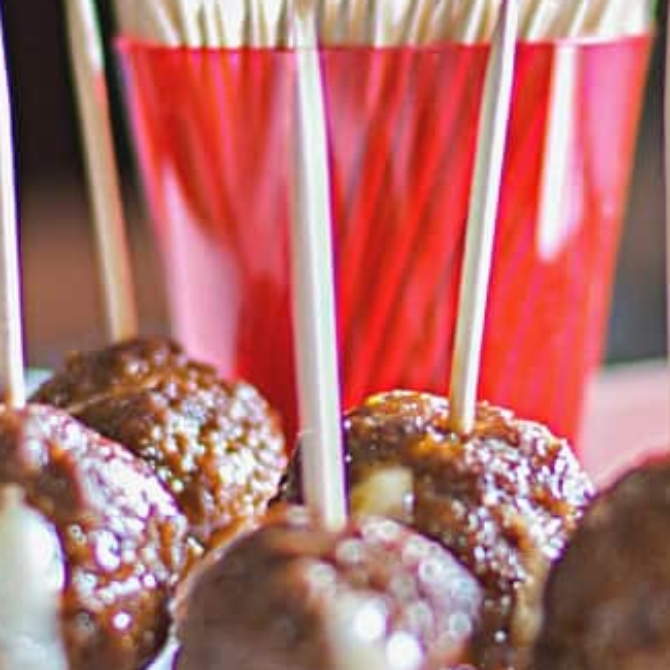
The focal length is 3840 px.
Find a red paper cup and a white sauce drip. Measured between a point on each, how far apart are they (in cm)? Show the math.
Red paper cup: at (394, 209), depth ≈ 39.8 cm
White sauce drip: at (19, 611), depth ≈ 30.9 cm
Offset in the image plane ≈ 4.7 cm
Depth offset = 39.8 − 30.9 = 8.9 cm
Distance = √(offset in the image plane² + depth offset²) = √(4.7² + 8.9²) = 10.1 cm
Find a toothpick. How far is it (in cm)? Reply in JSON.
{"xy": [314, 287], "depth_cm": 30.7}
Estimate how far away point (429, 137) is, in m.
0.395
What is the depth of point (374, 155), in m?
0.396
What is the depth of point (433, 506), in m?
0.318
